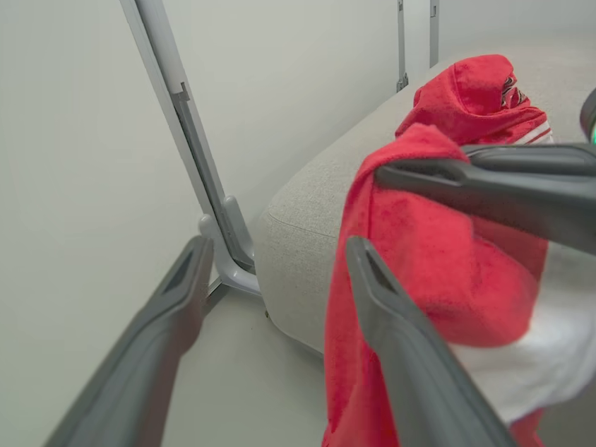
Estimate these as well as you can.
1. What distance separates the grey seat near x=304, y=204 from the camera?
about 0.499 meters
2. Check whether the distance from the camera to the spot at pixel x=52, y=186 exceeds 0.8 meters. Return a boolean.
false
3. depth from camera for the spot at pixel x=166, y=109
about 0.628 meters
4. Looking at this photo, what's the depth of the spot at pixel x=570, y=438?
about 0.331 meters
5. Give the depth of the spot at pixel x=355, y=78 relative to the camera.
about 1.180 meters
